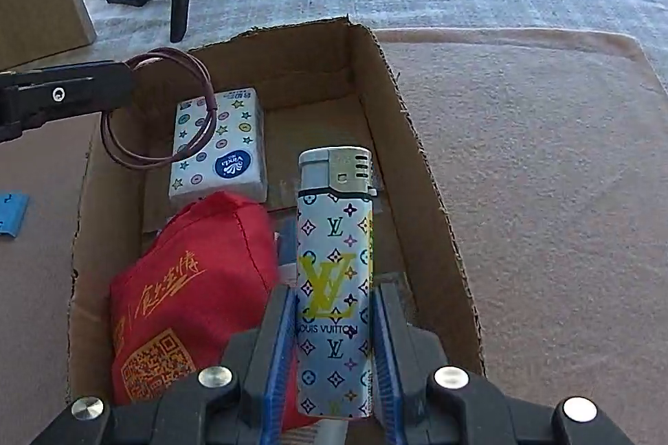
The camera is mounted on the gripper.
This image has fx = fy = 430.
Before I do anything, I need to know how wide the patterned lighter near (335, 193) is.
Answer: 20 millimeters
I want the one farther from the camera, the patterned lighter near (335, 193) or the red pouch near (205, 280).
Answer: The red pouch
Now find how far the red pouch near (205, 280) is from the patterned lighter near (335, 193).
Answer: 66 millimeters
